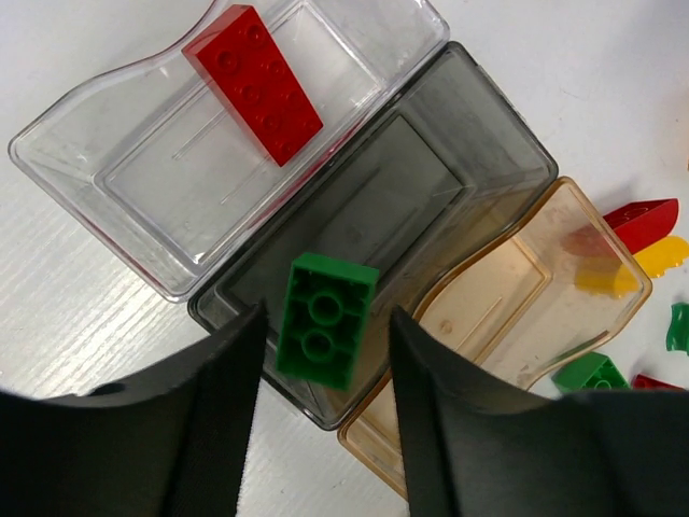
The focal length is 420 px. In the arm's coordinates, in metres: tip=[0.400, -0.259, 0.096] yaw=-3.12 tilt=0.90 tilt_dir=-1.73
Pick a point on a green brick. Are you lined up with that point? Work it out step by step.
Green brick: pixel (323, 333)
Spot straight below the gripper: (321, 308)
Error right in the picture ~ 0.001 m
Error up in the picture ~ -0.010 m
Picture right, in the arm's axes = (cos(yaw), sin(yaw)) = (cos(-3.12), sin(-3.12)) = (-1.000, -0.022)
Picture up, in the arm's axes = (-sin(yaw), cos(yaw)) = (0.022, -1.000)
Move = error right * picture right + error up * picture up = 0.001 * (-1.000, -0.022) + (-0.010) * (0.022, -1.000) = (-0.001, 0.010) m
New position = tip + move = (0.400, -0.259) + (-0.001, 0.010) = (0.399, -0.249) m
Length of the move = sqrt((-0.001)**2 + 0.010**2) = 0.010 m
Lined up (within 0.02 m)? 0.010 < 0.02, so yes
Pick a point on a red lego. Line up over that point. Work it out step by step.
Red lego: pixel (254, 80)
Spot straight below the gripper: (321, 308)
Error right in the picture ~ -0.026 m
Error up in the picture ~ 0.096 m
Picture right, in the arm's axes = (cos(yaw), sin(yaw)) = (cos(-3.12), sin(-3.12)) = (-1.000, -0.022)
Picture up, in the arm's axes = (-sin(yaw), cos(yaw)) = (0.022, -1.000)
Move = error right * picture right + error up * picture up = -0.026 * (-1.000, -0.022) + 0.096 * (0.022, -1.000) = (0.028, -0.095) m
New position = tip + move = (0.400, -0.259) + (0.028, -0.095) = (0.428, -0.354) m
Length of the move = sqrt(0.028**2 + (-0.095)**2) = 0.099 m
Lined up before moving (within 0.02 m)? 0.099 >= 0.02, so no
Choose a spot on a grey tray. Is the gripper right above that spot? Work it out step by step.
Grey tray: pixel (458, 151)
Spot straight below the gripper: (321, 308)
Error right in the picture ~ 0.089 m
Error up in the picture ~ 0.081 m
Picture right, in the arm's axes = (cos(yaw), sin(yaw)) = (cos(-3.12), sin(-3.12)) = (-1.000, -0.022)
Picture up, in the arm's axes = (-sin(yaw), cos(yaw)) = (0.022, -1.000)
Move = error right * picture right + error up * picture up = 0.089 * (-1.000, -0.022) + 0.081 * (0.022, -1.000) = (-0.087, -0.083) m
New position = tip + move = (0.400, -0.259) + (-0.087, -0.083) = (0.313, -0.342) m
Length of the move = sqrt((-0.087)**2 + (-0.083)**2) = 0.120 m
Lined up (within 0.02 m)? 0.120 >= 0.02, so no
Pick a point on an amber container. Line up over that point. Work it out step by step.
Amber container: pixel (518, 323)
Spot straight below the gripper: (321, 308)
Error right in the picture ~ 0.140 m
Error up in the picture ~ -0.021 m
Picture right, in the arm's axes = (cos(yaw), sin(yaw)) = (cos(-3.12), sin(-3.12)) = (-1.000, -0.022)
Picture up, in the arm's axes = (-sin(yaw), cos(yaw)) = (0.022, -1.000)
Move = error right * picture right + error up * picture up = 0.140 * (-1.000, -0.022) + (-0.021) * (0.022, -1.000) = (-0.140, 0.018) m
New position = tip + move = (0.400, -0.259) + (-0.140, 0.018) = (0.260, -0.241) m
Length of the move = sqrt((-0.140)**2 + 0.018**2) = 0.141 m
Lined up before moving (within 0.02 m)? 0.141 >= 0.02, so no
